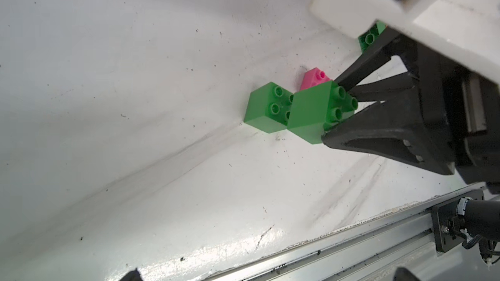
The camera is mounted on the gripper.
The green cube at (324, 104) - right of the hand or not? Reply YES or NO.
YES
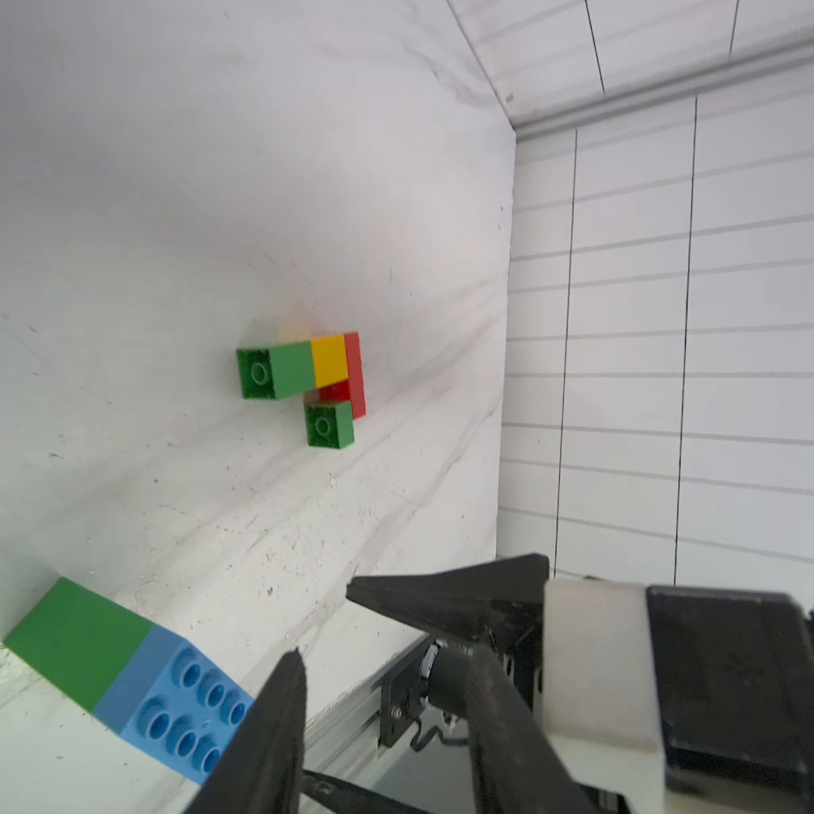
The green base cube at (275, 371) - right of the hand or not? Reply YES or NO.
NO
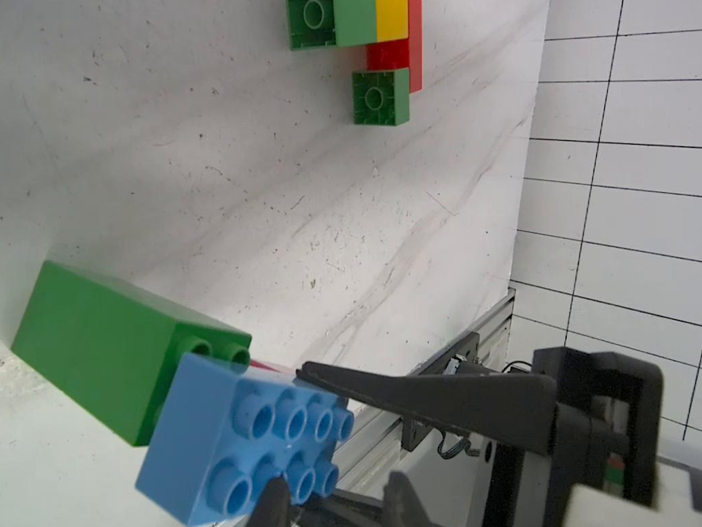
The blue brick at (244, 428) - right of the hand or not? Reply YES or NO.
NO
